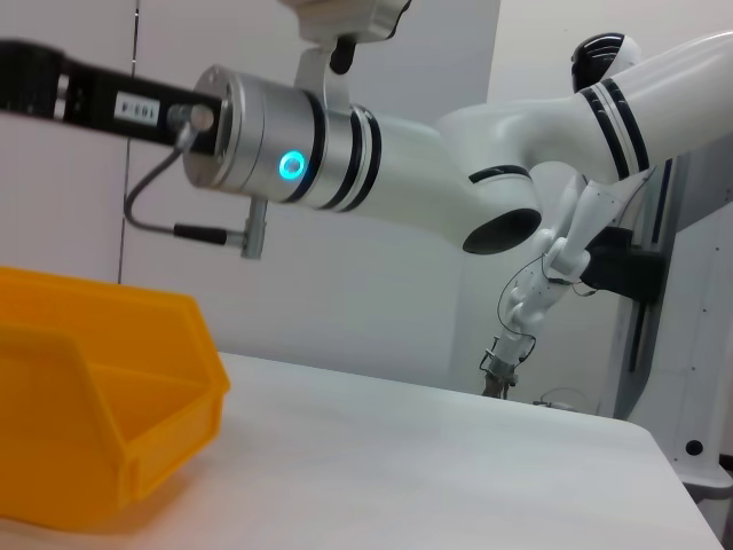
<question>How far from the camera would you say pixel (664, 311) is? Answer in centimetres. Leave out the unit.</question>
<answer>181.5</answer>
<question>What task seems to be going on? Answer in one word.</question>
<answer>Manipulation</answer>
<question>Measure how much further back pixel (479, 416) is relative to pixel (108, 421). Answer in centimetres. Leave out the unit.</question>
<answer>32.3</answer>
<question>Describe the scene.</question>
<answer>A white robot arm with black stripes reaches over a white table, with an orange-yellow plastic bin at the left. Another white robot arm is visible in the background near a pale wall. The table surface beside the bin looks clear.</answer>
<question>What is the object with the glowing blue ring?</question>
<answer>It is the wrist end of a white and silver robot arm.</answer>
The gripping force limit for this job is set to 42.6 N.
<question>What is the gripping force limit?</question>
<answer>42.6 N</answer>
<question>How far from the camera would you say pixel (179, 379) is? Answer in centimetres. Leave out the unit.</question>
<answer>49.6</answer>
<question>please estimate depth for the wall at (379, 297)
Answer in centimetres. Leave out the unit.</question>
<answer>80.2</answer>
